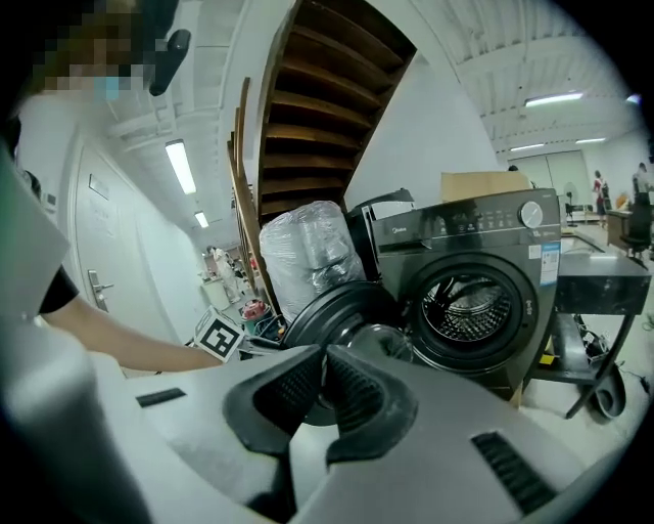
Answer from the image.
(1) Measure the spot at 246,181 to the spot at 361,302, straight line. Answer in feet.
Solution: 5.9 feet
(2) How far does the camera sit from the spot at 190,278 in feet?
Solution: 8.0 feet
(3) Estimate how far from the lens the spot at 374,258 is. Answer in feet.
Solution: 4.7 feet
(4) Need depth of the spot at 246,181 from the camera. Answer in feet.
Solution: 4.8 feet
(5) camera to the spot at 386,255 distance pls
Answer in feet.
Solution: 1.8 feet
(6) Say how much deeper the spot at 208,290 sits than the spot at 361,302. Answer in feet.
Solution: 8.6 feet
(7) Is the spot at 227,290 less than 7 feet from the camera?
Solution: no
